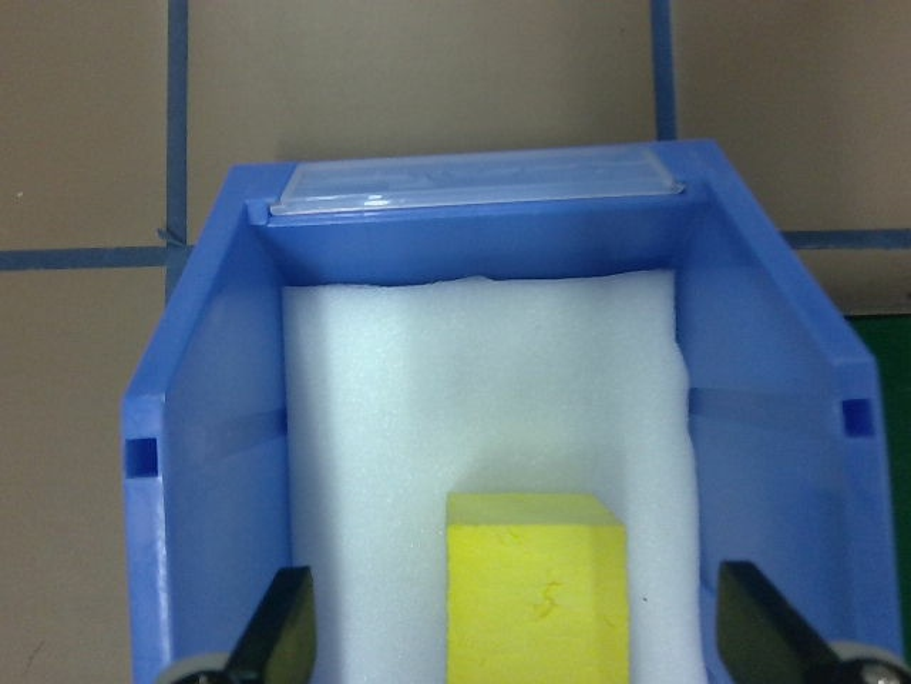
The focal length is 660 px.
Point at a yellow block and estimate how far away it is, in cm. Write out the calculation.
Location: (537, 584)
Opposite edges: (449, 589), (627, 589)
Apparent size = 627 - 449 = 178 px
Physical size ~ 5.8 cm
Distance = focal length * physical size / apparent size = 660 * 5.8 / 178 = 21.5 cm
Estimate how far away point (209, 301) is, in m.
0.21
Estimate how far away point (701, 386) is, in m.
0.27
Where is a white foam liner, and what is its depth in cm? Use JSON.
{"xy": [471, 386], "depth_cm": 27.8}
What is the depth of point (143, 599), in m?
0.17
